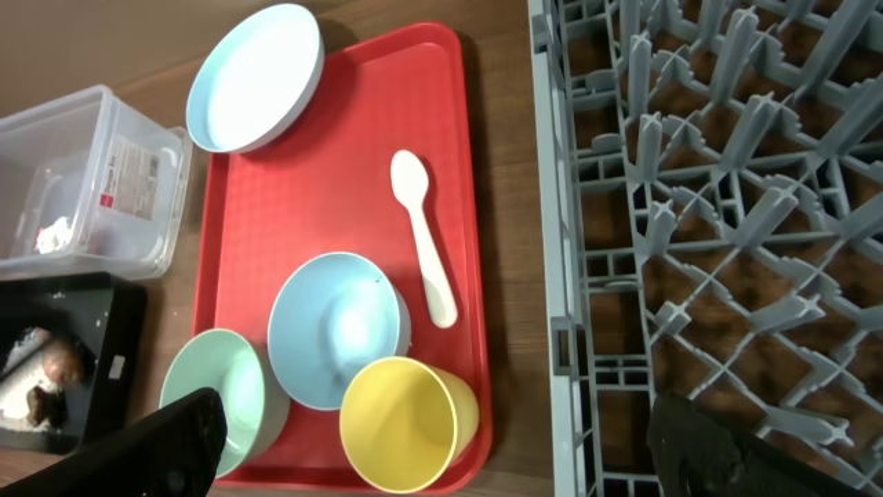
Q: What left-right shift would put the TCP in line with the pale green bowl at [222, 363]? Use a full sentence.
A: Centering the tool tip on the pale green bowl at [222, 363] calls for a sideways translation of 7.8 inches left.
Q: how far do I still have to push forward to be even with the pale green bowl at [222, 363]
Use a full sentence.
A: The remaining forward travel before the fingers are even with the pale green bowl at [222, 363] is 10.0 inches.
